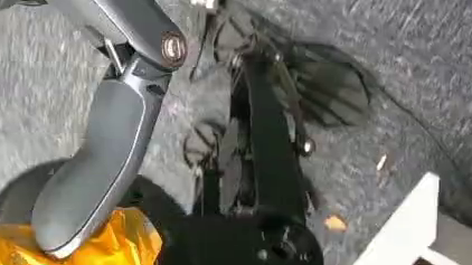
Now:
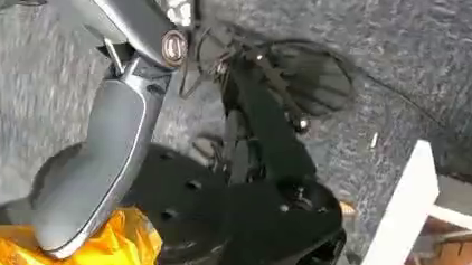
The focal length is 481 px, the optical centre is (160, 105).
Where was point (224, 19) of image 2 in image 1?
[249, 8]
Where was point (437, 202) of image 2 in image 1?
[432, 247]
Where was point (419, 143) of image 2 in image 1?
[428, 176]
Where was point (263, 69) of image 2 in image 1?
[279, 71]
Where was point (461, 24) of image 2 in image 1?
out of view
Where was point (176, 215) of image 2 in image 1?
out of view
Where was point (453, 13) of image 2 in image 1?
out of view
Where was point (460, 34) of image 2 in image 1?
out of view
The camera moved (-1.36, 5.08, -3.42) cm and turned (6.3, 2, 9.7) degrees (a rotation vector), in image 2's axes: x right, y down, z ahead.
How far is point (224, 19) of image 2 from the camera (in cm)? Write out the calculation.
Same point in image 1: (249, 8)
Lens distortion: small
With the camera's turn undone = (249, 8) rotated by (-6.3, -2, -9.7) degrees = (218, 50)
Shift in y = 50 − 19 = 31 px
Pixels from centre = 50 − 105 = -55 px
Depth = (focal length × move down − pixels from centre × move ahead) ÷ shift = (481 × 5.08 − (-55) × (-3.42)) ÷ 31 = (2443.48 − 188.1) ÷ 31 = 2255.38 ÷ 31 = 72.8 cm
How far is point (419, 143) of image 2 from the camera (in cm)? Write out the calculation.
Same point in image 1: (428, 176)
Lens distortion: small
With the camera's turn undone = (428, 176) rotated by (-6.3, -2, -9.7) degrees = (423, 184)
Shift in y = 184 − 143 = 41 px
Pixels from centre = 184 − 105 = 79 px
Depth = (focal length × move down − pixels from centre × move ahead) ÷ shift = (481 × 5.08 − 79 × (-3.42)) ÷ 41 = (2443.48 − (-270.18)) ÷ 41 = 2713.66 ÷ 41 = 66.2 cm
